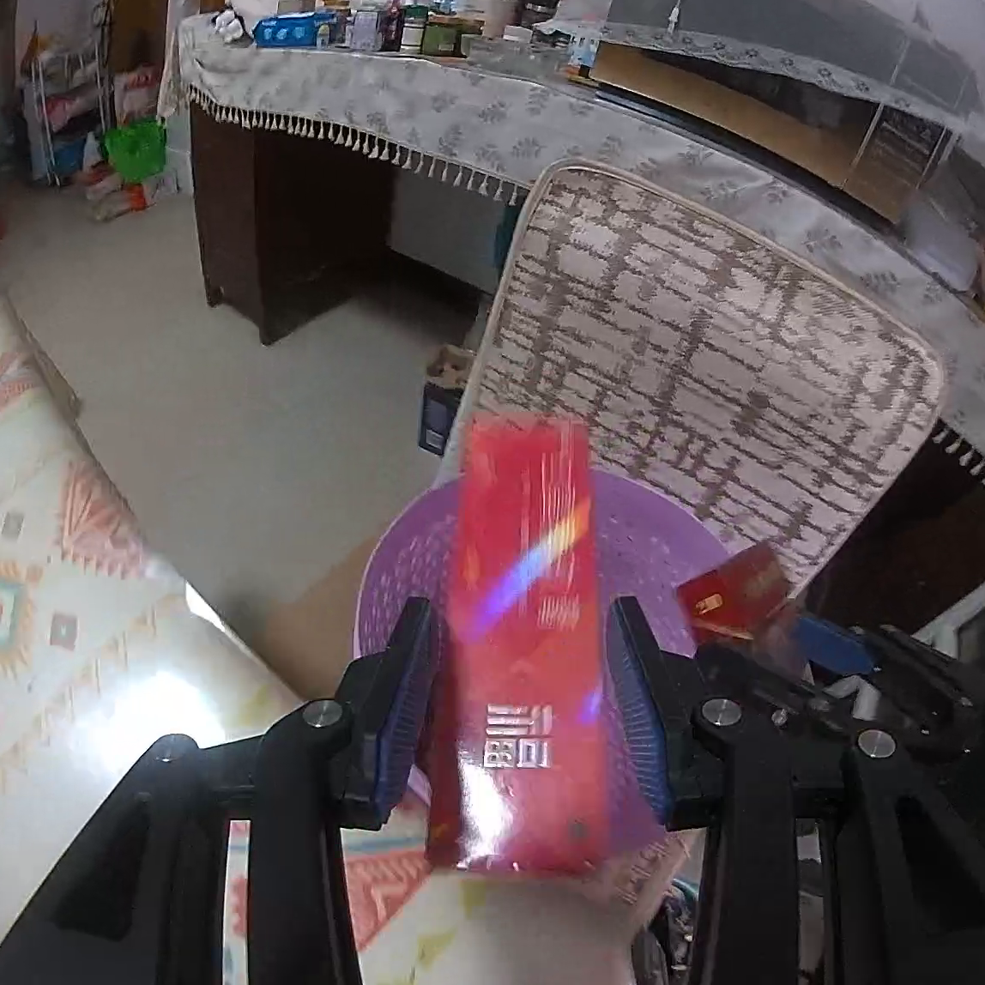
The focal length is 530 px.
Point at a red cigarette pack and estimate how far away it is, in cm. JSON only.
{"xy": [519, 769], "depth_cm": 10.6}
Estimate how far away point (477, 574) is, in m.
0.12
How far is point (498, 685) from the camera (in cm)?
11.6
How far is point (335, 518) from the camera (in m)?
1.13
